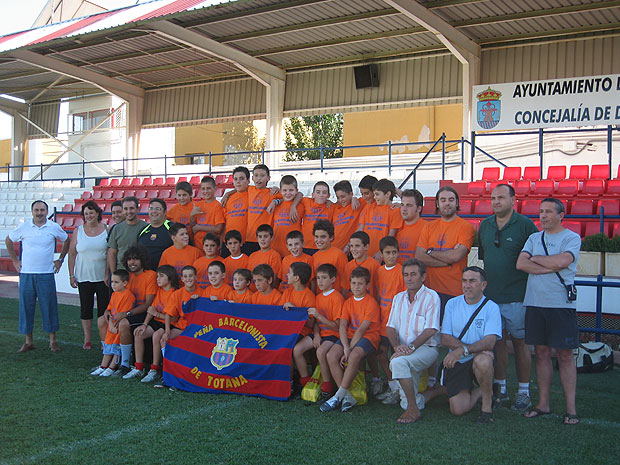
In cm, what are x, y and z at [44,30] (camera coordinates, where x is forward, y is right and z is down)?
(1931, -814, -619)

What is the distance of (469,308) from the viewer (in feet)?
16.0

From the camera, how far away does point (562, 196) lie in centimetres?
1059

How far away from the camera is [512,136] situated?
1966 cm

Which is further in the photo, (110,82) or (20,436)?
(110,82)

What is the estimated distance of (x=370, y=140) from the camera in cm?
2936

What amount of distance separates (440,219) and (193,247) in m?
2.59

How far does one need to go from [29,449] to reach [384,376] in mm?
3149

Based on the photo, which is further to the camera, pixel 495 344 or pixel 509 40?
pixel 509 40

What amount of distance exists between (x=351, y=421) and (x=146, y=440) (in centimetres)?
146

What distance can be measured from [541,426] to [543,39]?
12313 millimetres

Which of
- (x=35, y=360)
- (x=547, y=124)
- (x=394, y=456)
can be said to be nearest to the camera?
(x=394, y=456)

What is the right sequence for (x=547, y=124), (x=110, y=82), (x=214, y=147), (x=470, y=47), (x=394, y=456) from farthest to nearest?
(x=214, y=147) → (x=110, y=82) → (x=470, y=47) → (x=547, y=124) → (x=394, y=456)

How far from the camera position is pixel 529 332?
482cm

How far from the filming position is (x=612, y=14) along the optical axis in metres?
13.3

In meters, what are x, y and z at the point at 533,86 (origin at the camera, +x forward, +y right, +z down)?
(11.93, 4.23, -2.77)

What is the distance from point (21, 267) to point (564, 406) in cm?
601

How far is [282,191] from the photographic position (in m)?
6.64

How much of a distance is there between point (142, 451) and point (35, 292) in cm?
403

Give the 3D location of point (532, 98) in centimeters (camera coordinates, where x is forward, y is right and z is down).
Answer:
(1191, 421, -253)

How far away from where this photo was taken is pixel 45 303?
23.9ft

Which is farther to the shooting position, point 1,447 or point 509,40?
point 509,40

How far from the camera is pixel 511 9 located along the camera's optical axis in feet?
43.8
